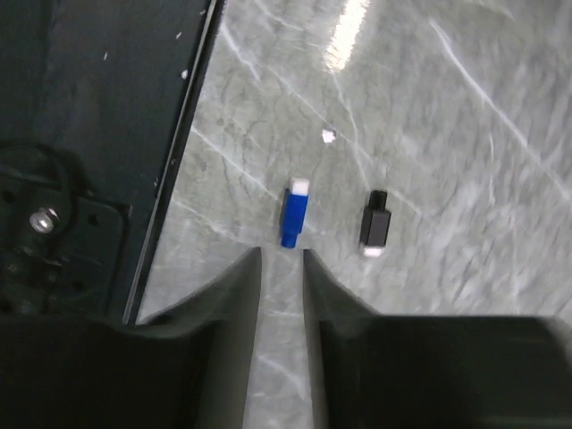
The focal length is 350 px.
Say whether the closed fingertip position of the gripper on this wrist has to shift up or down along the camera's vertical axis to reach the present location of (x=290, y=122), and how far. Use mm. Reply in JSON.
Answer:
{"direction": "up", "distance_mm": 68}

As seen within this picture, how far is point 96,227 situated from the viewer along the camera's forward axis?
0.616 ft

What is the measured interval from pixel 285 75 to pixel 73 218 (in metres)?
0.136

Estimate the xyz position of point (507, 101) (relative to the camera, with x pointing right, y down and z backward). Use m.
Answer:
(0.129, -0.067, -0.209)

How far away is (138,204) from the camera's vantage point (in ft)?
0.639

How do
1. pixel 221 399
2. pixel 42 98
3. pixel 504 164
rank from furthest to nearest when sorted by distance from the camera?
pixel 504 164
pixel 42 98
pixel 221 399

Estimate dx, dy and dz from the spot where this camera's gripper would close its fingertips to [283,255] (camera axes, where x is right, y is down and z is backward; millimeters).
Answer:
(0, 8, -69)

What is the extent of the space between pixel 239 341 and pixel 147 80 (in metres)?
0.144

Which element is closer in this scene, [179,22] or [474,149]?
[179,22]

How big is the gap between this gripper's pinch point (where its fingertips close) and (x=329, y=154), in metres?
0.079

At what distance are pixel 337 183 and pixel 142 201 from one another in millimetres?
111

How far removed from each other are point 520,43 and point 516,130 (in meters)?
0.050

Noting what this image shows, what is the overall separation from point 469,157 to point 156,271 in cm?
20.3

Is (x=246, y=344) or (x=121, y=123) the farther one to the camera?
(x=121, y=123)

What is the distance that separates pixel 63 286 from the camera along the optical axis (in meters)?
0.194

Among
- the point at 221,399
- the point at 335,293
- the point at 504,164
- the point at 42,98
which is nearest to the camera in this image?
the point at 221,399

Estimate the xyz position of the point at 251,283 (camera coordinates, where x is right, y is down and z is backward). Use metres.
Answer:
(-0.013, 0.023, -0.114)

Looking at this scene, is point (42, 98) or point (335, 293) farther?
point (42, 98)

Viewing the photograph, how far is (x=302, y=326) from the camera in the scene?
236 millimetres

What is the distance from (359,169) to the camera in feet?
0.684

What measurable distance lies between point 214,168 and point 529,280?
234mm

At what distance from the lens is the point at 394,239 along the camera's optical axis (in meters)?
0.226

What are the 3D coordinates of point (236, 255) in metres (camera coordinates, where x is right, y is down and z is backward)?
(-0.034, 0.026, -0.214)

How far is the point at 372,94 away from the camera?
7.73 inches

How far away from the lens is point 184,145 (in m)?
0.190

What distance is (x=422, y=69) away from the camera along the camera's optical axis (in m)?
0.196

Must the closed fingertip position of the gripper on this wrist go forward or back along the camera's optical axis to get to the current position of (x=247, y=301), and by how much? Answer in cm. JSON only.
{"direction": "back", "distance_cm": 4.8}
